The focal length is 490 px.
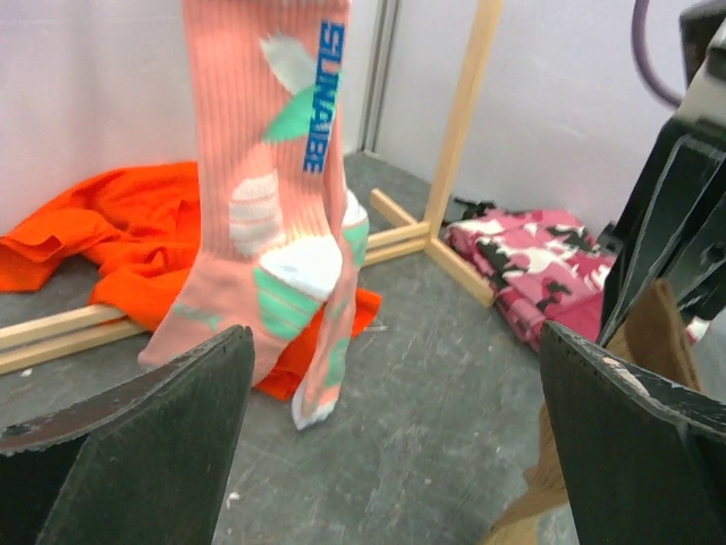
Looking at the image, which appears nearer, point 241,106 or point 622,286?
point 622,286

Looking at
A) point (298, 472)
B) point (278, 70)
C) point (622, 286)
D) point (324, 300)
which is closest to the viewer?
point (622, 286)

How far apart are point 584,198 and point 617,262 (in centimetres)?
51.1

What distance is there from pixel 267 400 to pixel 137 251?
209mm

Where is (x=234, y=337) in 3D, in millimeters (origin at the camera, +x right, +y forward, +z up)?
(-34, 135, -18)

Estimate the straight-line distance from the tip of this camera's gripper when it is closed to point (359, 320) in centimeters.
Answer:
40.6

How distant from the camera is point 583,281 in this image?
613 mm

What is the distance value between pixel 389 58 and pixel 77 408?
0.876 m

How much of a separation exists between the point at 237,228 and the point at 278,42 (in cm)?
11.3

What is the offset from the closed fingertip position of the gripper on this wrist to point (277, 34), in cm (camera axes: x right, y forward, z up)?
(-5.3, 10.4, 14.0)

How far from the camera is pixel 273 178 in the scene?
30.9 cm

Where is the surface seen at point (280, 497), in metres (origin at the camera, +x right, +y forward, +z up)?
(-0.064, 0.393, -0.179)

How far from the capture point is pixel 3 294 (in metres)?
0.526

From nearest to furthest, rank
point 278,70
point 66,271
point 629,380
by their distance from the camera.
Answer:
point 629,380
point 278,70
point 66,271

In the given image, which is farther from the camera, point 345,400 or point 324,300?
point 345,400

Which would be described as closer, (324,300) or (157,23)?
(324,300)

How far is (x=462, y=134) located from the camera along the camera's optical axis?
582mm

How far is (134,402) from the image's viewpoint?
0.091 m

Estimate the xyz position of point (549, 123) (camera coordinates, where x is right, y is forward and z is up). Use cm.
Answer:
(28.5, 72.5, 22.7)

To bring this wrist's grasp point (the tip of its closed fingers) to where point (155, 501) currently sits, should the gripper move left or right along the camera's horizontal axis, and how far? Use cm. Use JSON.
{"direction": "left", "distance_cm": 4.8}

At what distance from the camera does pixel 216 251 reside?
0.328m

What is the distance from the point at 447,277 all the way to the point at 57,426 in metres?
0.595

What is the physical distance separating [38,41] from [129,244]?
213mm

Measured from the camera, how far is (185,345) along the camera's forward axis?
0.376 m

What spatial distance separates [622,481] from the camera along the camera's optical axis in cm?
8.9

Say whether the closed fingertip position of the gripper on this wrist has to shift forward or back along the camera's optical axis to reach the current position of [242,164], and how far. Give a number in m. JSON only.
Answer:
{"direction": "forward", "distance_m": 0.143}

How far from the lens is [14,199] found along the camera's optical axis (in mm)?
552
